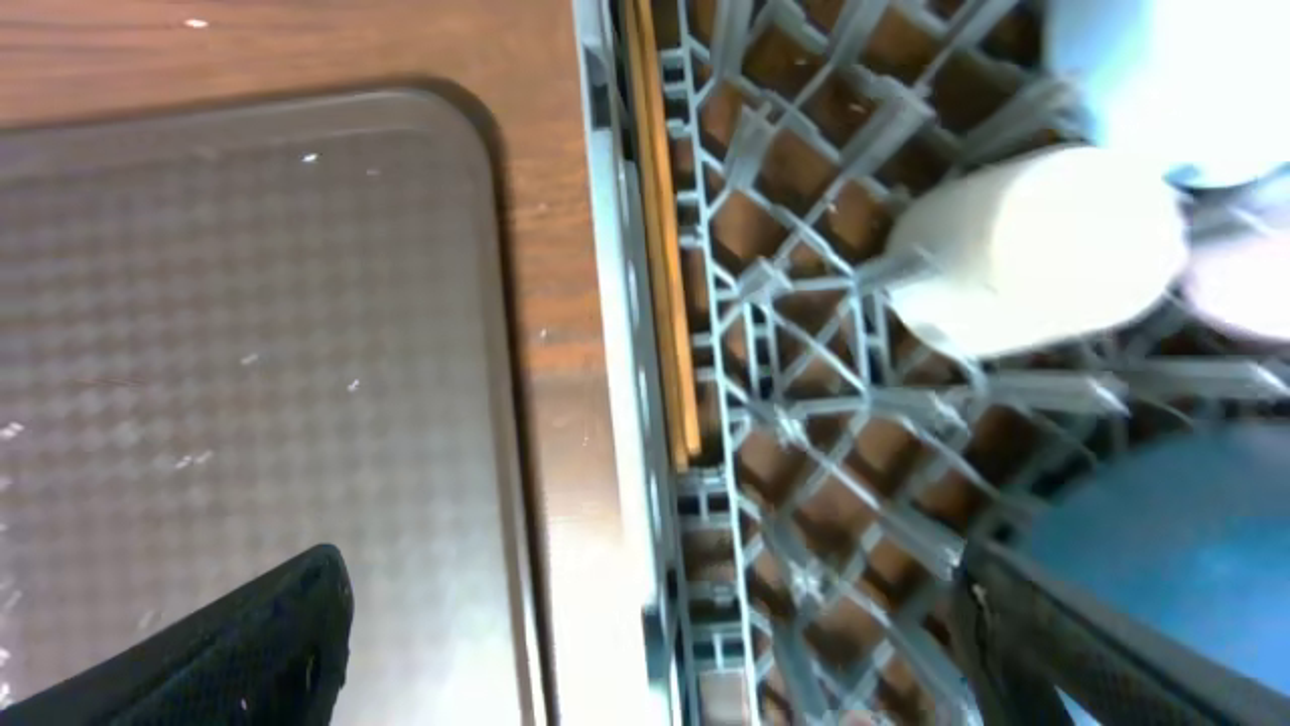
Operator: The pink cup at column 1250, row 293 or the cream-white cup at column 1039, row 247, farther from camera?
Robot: The pink cup is deeper.
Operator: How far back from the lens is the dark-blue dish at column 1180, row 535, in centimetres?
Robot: About 21.1 cm.
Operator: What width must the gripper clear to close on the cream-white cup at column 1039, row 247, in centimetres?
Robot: Around 6.4 cm, I'd say.
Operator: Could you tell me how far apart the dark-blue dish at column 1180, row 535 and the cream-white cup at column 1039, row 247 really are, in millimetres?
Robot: My estimate is 105 mm.
